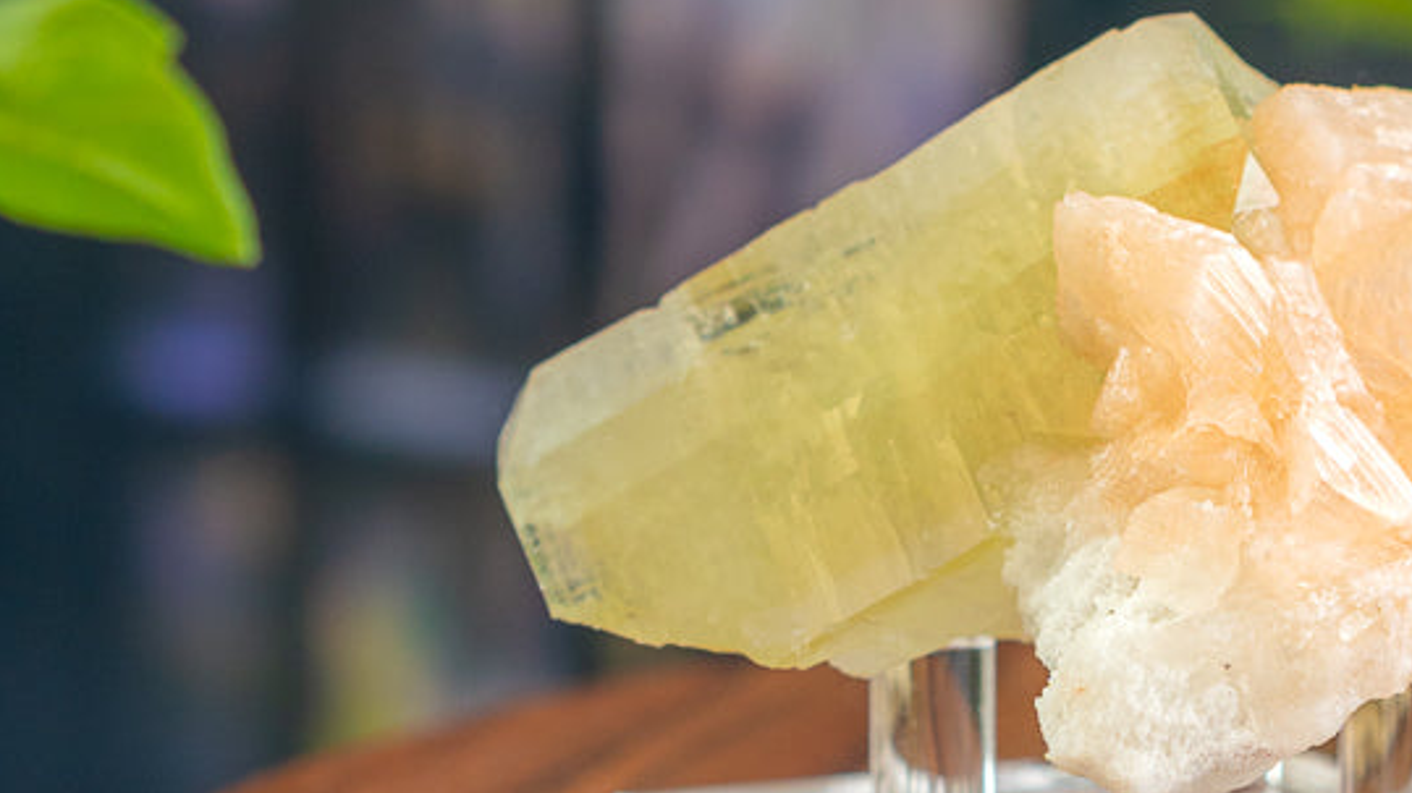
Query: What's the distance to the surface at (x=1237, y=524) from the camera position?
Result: 29.1 centimeters
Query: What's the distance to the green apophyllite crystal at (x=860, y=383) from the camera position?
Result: 29.7 centimeters
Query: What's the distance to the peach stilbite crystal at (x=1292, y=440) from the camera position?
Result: 29.2 centimeters
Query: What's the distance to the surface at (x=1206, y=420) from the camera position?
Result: 29.1 centimeters
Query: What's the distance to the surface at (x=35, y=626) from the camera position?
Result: 60.2 centimeters
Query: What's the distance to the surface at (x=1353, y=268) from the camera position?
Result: 30.0 centimeters
